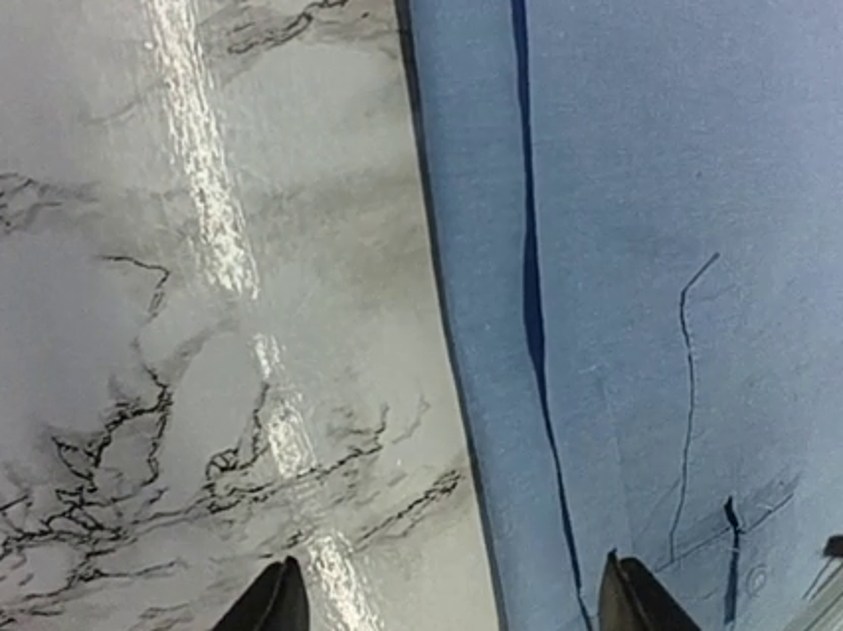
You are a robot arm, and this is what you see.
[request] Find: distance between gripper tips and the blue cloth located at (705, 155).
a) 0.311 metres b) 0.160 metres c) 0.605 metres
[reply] b
